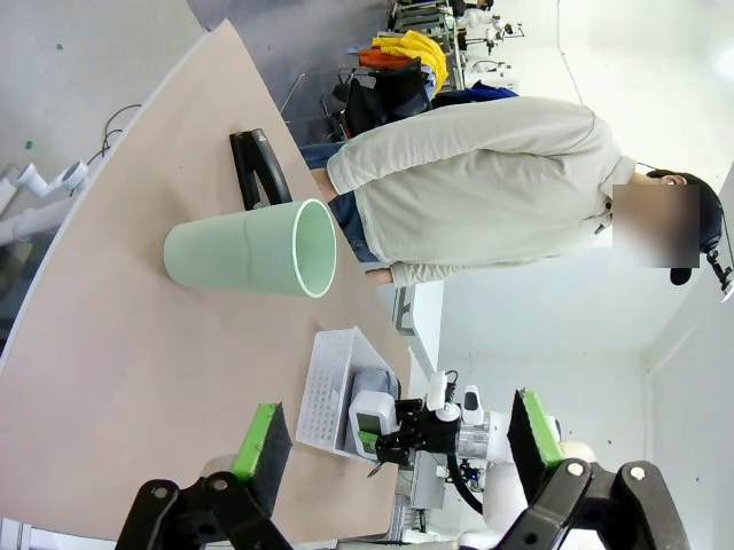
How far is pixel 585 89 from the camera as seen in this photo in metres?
4.179

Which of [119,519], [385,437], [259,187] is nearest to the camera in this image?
[119,519]

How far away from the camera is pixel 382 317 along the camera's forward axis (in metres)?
1.096

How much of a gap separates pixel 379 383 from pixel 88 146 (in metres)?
1.201

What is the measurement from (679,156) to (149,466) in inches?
188.99

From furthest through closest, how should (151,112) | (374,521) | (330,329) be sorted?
(374,521)
(330,329)
(151,112)

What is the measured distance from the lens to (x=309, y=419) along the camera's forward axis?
2.120ft

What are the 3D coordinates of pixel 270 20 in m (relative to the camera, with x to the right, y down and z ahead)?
(-0.642, -1.680, 2.089)

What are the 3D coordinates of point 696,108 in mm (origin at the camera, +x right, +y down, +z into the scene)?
(3776, -2198, 3461)

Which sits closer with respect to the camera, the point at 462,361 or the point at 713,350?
the point at 713,350

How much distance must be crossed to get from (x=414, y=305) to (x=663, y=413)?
3070 millimetres

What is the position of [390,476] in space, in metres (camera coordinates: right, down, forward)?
(0.045, 0.544, 1.164)

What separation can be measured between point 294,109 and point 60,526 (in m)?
2.606

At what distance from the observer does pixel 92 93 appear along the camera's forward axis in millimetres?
1058

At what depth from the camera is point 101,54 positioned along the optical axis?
105.6 centimetres

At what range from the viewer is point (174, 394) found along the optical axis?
0.391m

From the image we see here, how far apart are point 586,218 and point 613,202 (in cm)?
7.6

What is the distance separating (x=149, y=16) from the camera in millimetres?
1227

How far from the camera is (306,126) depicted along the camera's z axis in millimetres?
2615

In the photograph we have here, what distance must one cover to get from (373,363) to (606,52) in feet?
19.129

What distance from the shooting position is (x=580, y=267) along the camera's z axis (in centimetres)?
300.4

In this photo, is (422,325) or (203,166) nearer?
(203,166)
